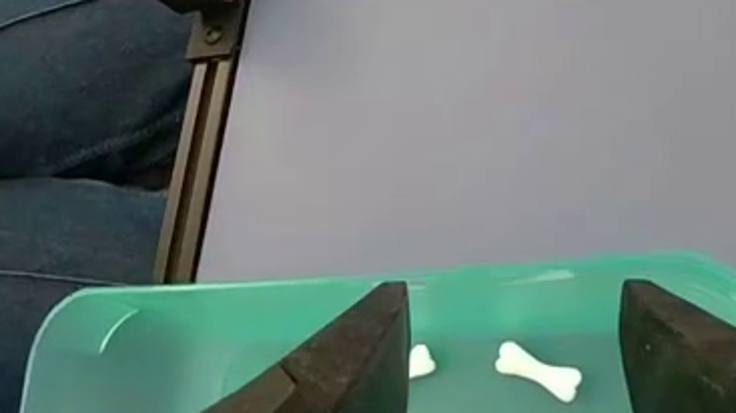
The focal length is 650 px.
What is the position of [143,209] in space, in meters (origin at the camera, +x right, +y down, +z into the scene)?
(-0.139, 0.002, 0.431)

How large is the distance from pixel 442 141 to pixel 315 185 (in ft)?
0.171

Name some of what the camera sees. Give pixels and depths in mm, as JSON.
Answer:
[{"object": "teal tray", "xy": [217, 347], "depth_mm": 236}]

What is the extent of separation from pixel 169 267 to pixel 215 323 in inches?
2.33

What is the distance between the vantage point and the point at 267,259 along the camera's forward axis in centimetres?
25.1

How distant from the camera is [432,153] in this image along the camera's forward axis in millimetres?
229

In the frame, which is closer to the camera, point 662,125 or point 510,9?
point 662,125

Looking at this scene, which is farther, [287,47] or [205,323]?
[287,47]

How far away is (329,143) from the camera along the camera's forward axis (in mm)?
252

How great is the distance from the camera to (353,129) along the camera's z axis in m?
0.248

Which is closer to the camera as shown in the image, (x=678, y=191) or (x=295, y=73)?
(x=678, y=191)

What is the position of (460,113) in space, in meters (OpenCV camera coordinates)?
(0.033, -0.033, 0.228)

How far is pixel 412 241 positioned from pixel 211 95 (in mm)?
117

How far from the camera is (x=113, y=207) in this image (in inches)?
17.09

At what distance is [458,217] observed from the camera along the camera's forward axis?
0.217m

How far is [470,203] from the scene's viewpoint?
21.6 centimetres

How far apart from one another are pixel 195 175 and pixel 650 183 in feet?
0.579

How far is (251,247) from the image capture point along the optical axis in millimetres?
256
